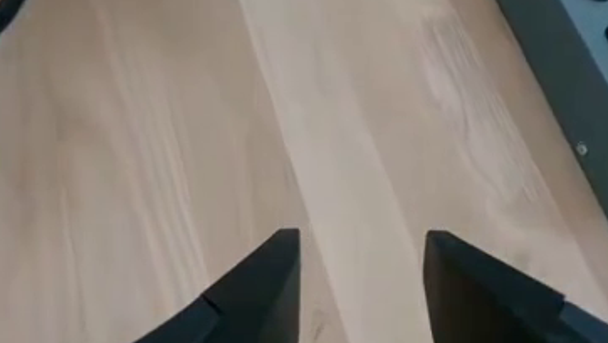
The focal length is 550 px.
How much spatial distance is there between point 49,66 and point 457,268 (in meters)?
0.205

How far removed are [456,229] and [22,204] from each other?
0.185m

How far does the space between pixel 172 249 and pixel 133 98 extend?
70 millimetres

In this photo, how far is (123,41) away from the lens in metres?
0.248

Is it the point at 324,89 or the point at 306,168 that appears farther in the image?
the point at 324,89

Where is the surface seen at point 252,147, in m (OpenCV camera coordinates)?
(-0.023, -0.011, 0.244)

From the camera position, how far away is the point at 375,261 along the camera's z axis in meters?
0.238

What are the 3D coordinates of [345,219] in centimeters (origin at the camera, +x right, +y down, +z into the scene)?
(1.8, 2.1, 24.3)

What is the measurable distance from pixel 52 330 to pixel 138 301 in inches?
1.14

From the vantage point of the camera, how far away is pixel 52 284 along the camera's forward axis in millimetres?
194

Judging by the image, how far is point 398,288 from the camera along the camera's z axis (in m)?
0.235

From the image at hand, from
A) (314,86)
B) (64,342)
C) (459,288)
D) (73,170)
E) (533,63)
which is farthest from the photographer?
(533,63)

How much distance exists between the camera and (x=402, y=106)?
28.4 centimetres

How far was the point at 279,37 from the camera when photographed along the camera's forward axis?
0.913 ft

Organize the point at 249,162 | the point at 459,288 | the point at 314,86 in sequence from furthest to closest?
the point at 314,86 > the point at 249,162 > the point at 459,288

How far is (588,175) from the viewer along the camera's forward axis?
301 mm

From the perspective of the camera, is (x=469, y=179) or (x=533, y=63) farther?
(x=533, y=63)

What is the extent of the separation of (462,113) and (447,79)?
0.072ft

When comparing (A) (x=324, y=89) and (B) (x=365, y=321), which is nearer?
(B) (x=365, y=321)

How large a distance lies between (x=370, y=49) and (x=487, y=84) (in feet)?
0.243

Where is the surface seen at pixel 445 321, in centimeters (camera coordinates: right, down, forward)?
(2.4, 2.5, 9.3)

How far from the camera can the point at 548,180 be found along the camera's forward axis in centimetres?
29.2

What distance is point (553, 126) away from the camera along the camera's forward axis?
31.3 centimetres
